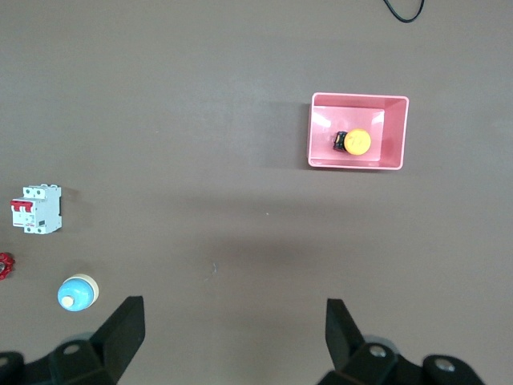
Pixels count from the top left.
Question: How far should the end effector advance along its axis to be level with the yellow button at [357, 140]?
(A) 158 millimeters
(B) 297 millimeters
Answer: (B)

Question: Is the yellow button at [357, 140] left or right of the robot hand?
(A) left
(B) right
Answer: (B)

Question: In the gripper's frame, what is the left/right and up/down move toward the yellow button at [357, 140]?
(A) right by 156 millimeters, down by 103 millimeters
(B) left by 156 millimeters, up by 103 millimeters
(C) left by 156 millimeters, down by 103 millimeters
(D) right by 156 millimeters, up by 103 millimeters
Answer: (D)

